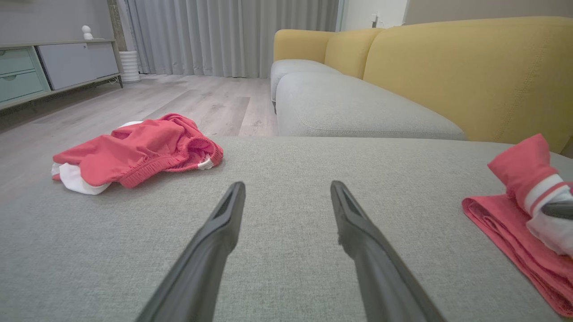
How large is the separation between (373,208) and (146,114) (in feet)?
6.228

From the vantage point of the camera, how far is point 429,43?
3.029 ft

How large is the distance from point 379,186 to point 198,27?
3.774m

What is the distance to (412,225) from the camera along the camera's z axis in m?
0.227

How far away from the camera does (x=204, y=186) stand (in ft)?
0.896

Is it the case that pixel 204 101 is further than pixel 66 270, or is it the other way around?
pixel 204 101

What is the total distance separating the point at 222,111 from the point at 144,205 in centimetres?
171.3

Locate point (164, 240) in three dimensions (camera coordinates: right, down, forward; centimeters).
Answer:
(-11.4, 6.5, 20.3)

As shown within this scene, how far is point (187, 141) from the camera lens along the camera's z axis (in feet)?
0.992

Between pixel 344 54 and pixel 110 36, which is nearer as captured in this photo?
pixel 344 54

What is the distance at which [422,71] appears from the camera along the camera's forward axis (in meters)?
0.960

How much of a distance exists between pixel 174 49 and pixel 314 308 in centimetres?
397.9

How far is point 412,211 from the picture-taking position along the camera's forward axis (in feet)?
0.801

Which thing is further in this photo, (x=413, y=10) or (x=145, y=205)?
(x=413, y=10)

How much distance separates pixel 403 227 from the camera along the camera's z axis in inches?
8.89

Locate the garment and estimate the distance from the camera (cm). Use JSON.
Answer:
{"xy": [493, 218], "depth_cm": 22.0}

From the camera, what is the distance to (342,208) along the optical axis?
8.8 centimetres

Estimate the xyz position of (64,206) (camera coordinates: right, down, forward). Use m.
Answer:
(-0.257, 0.041, 0.241)
